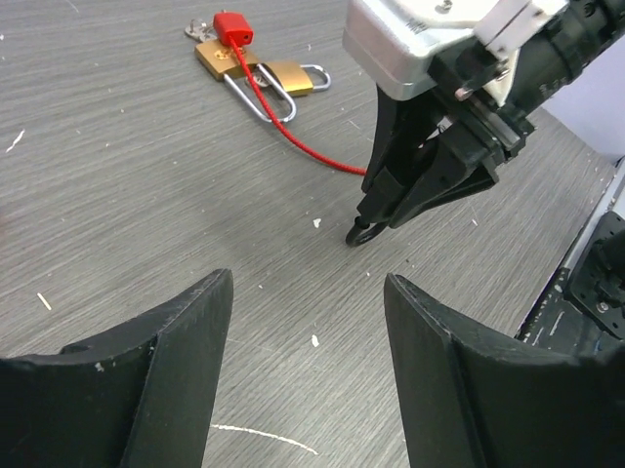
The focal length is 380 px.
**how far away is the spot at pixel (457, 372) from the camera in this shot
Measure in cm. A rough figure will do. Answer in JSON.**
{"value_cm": 7}

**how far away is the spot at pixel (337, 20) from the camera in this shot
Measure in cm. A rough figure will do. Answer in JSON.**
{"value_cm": 55}

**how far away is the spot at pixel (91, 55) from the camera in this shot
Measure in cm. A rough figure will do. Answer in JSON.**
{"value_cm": 36}

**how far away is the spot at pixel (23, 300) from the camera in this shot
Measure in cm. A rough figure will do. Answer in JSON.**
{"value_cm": 23}

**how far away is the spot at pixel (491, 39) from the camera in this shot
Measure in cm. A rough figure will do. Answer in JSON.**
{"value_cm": 12}

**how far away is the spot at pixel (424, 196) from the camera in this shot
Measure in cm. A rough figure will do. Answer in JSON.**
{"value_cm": 24}

